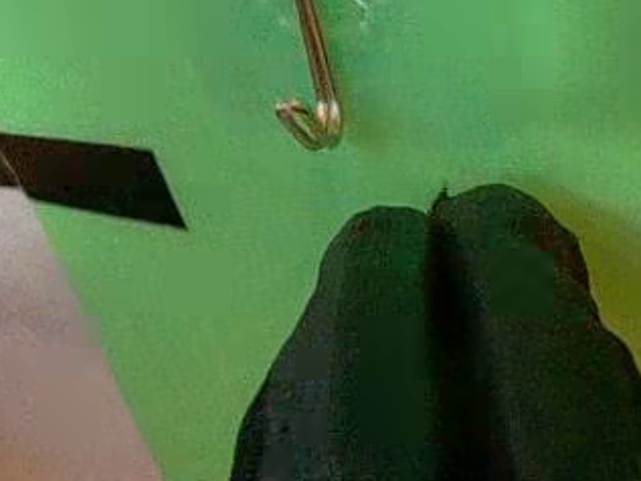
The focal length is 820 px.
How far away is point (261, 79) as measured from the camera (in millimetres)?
120

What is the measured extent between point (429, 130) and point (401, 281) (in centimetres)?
3.2

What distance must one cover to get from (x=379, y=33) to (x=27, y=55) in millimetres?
86

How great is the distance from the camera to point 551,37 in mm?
90

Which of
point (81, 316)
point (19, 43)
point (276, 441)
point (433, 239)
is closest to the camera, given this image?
point (276, 441)

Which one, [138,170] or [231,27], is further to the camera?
[138,170]

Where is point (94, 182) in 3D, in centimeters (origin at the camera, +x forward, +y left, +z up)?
(17.4, 4.7, 1.2)

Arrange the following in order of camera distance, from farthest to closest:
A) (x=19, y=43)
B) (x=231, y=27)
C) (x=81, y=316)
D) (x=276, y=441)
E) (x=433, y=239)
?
(x=81, y=316) → (x=19, y=43) → (x=231, y=27) → (x=433, y=239) → (x=276, y=441)

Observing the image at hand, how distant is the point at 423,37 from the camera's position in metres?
0.100

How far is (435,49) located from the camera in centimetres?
10.0

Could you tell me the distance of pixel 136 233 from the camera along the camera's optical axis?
174mm

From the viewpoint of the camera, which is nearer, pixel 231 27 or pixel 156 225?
pixel 231 27

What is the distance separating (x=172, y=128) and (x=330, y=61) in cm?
4.2

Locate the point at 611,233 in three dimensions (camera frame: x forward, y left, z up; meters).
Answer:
(0.102, -0.037, 0.001)

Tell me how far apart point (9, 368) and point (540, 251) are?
0.747 ft

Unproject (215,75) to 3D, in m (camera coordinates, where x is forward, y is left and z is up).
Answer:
(0.126, 0.016, 0.026)

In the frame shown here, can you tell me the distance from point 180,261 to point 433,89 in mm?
82

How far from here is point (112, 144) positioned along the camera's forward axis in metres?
0.159

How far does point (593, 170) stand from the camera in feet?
0.319

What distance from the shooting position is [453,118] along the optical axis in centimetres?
10.4

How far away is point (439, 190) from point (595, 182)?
2.2cm

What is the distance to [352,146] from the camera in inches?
4.61

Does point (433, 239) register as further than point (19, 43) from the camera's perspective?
No
